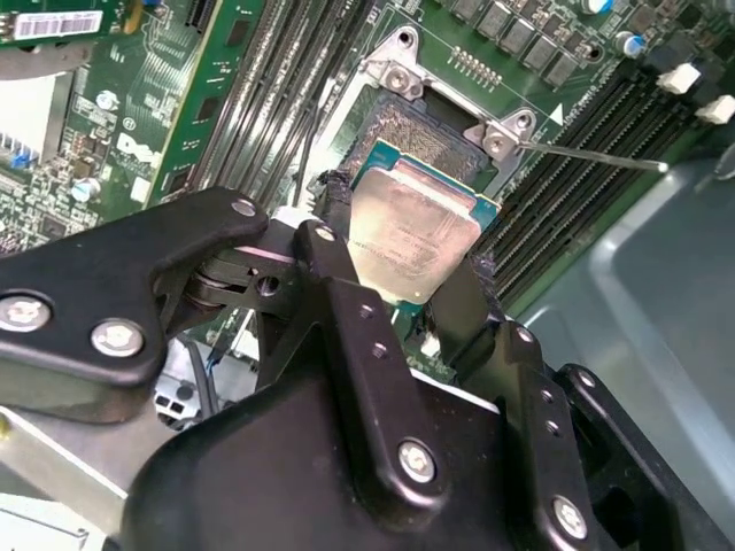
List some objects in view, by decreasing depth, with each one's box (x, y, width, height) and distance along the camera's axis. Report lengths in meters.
green motherboard: [0, 0, 735, 313], 0.185 m
metal CPU socket: [340, 93, 148, 90], 0.179 m
green RAM module: [148, 0, 115, 205], 0.148 m
metal CPU socket: [349, 142, 147, 162], 0.144 m

